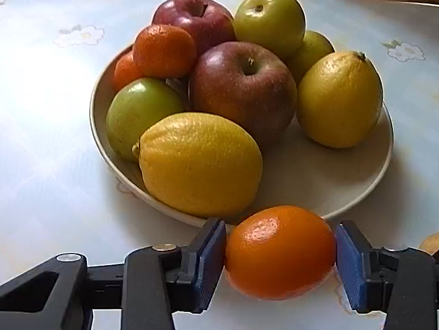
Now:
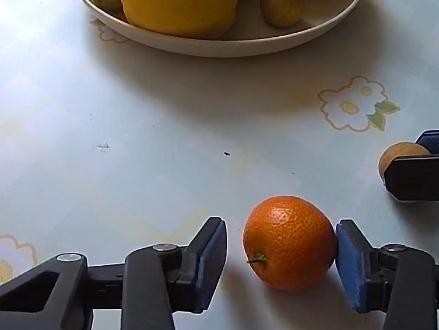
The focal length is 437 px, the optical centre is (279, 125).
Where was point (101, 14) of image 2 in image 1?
[117, 173]
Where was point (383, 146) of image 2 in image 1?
hidden
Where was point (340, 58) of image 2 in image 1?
[360, 229]
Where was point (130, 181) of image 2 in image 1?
out of view
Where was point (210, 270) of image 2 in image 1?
on the gripper
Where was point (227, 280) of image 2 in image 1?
out of view
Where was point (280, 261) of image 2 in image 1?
out of view
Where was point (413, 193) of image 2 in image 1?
out of view
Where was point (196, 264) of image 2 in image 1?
on the gripper
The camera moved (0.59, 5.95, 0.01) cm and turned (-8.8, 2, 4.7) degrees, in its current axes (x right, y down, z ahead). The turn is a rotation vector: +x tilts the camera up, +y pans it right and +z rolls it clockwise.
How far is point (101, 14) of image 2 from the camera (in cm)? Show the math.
Same point in image 1: (117, 173)
Lens distortion: too large to triangulate
Depth by eye ≈ 21.4 cm
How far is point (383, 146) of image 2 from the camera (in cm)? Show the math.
Same point in image 1: hidden, so can't triangulate
Depth by eye ≈ 22.1 cm
